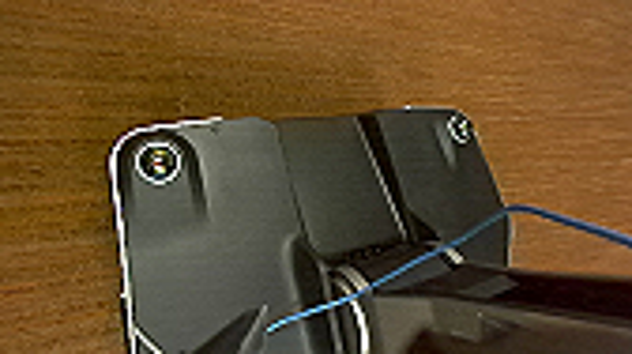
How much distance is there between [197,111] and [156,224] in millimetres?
240

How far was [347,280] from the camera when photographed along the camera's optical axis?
0.42 m

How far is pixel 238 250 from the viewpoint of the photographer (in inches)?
17.60

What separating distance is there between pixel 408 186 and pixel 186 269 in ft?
1.20

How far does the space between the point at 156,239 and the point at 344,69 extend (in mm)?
508

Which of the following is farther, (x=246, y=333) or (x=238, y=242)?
(x=238, y=242)

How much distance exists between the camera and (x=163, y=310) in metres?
0.40

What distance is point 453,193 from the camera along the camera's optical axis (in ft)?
2.04

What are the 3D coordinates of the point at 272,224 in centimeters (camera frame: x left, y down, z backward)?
(5.9, 6.4, -47.1)

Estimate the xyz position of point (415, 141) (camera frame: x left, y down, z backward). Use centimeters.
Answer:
(-18.0, -6.5, -61.7)

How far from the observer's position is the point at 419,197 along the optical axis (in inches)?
22.99

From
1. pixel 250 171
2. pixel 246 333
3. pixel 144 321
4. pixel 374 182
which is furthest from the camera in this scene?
pixel 374 182

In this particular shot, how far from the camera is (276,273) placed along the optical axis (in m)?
0.45

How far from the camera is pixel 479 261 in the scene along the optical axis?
60.0 cm

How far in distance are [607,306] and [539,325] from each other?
0.07 metres

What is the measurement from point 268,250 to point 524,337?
1.009 ft

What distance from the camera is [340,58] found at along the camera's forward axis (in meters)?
0.74

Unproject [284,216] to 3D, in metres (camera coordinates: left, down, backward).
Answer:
(0.044, 0.055, -0.479)

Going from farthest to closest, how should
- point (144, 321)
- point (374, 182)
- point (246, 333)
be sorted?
point (374, 182)
point (144, 321)
point (246, 333)

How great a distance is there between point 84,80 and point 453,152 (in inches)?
27.04

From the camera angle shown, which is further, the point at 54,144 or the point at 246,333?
the point at 54,144

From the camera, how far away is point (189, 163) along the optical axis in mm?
453

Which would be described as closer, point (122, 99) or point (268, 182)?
point (268, 182)
